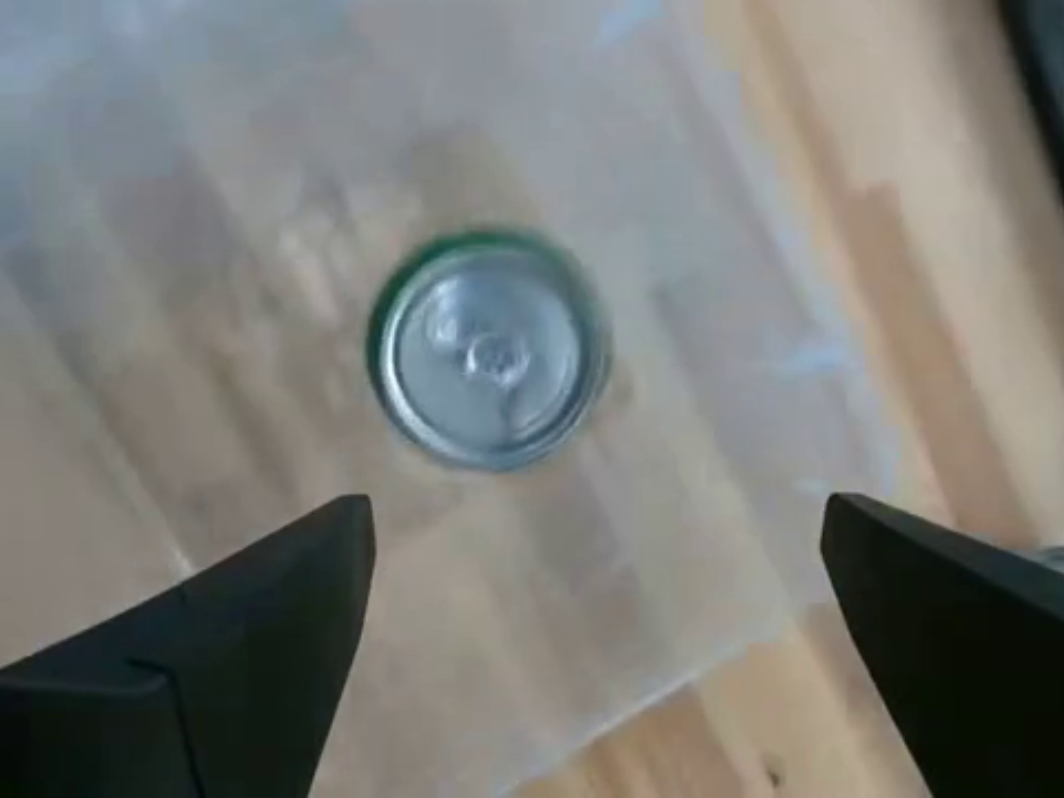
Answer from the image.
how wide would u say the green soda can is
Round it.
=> Approx. 6 cm.
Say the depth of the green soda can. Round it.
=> Approx. 17 cm.
